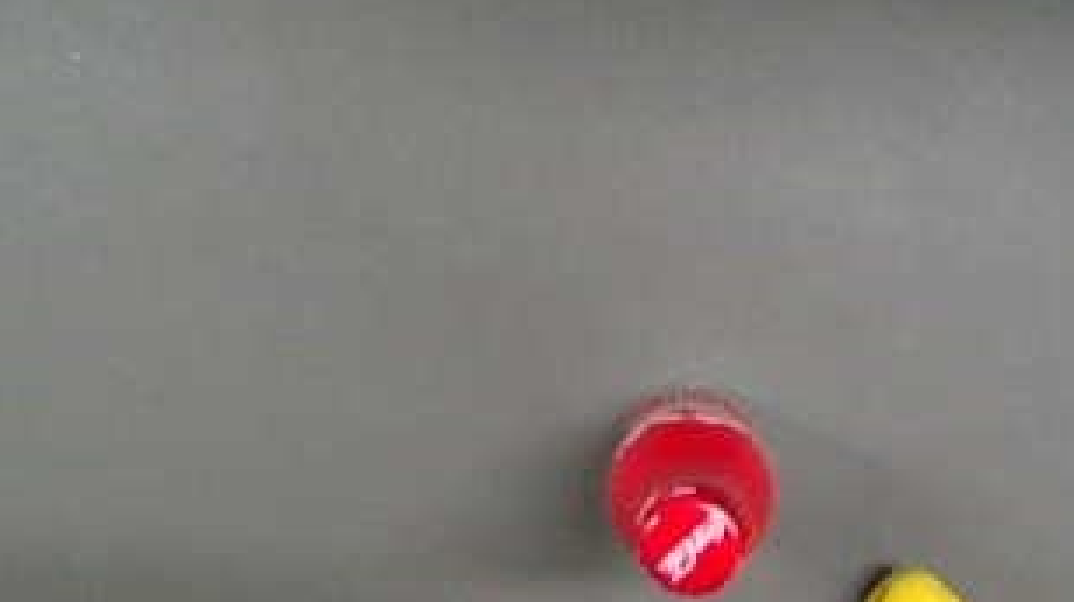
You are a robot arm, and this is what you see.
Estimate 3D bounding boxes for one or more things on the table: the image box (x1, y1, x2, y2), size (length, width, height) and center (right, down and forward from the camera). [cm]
1. red bottle: [609, 388, 777, 595], [4.7, 4.1, 18.4], [4.8, 5.2, 43.3] cm

